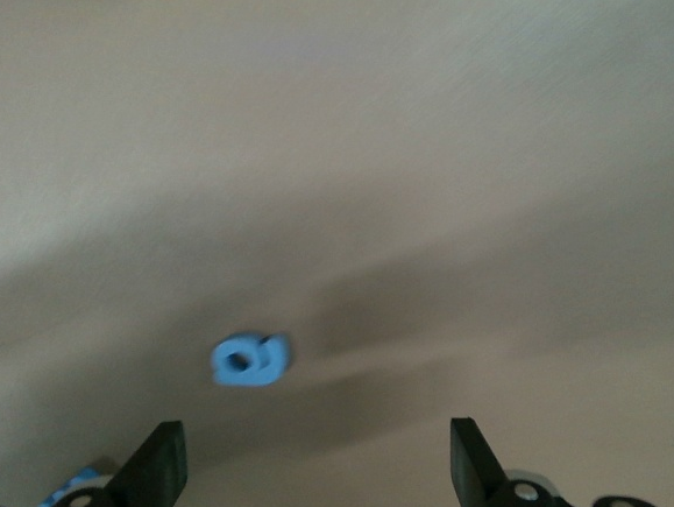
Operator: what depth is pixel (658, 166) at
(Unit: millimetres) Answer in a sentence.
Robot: Pixel (658, 166) is at a depth of 183 millimetres.
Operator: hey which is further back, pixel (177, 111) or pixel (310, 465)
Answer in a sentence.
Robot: Measured from the camera, the farther of pixel (177, 111) and pixel (310, 465) is pixel (310, 465).
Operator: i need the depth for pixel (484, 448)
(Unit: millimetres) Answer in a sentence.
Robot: Pixel (484, 448) lies at roughly 124 millimetres from the camera.
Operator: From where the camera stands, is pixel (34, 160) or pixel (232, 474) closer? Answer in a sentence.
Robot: Pixel (34, 160) and pixel (232, 474) differ in depth, and the closer of them is pixel (34, 160).
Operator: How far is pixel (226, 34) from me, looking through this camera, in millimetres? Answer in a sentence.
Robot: The camera is separated from pixel (226, 34) by 184 millimetres.
